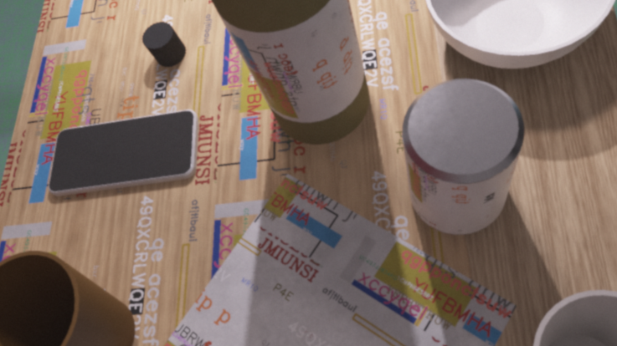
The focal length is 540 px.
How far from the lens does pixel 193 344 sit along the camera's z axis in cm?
42.7

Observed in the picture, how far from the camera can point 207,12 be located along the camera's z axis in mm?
568

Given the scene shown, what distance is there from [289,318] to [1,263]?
20.8cm

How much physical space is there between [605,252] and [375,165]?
0.184 m

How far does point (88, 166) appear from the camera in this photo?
1.672 ft

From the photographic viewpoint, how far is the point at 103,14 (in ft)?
1.970

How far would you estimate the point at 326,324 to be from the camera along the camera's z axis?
411mm

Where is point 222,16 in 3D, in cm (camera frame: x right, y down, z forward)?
(-5.5, -10.0, 34.8)

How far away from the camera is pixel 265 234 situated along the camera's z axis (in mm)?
452

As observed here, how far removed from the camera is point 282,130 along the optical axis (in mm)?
490

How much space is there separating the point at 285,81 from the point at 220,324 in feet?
0.646

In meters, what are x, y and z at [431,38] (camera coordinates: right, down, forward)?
(0.113, -0.123, 0.495)

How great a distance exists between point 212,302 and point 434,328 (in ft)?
0.573

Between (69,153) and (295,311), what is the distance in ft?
0.886

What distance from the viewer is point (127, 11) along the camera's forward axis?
0.594 metres

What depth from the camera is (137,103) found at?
1.768 feet

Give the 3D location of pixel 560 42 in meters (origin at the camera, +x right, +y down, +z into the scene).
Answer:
(0.212, -0.110, 0.452)

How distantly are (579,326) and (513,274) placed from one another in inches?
2.25
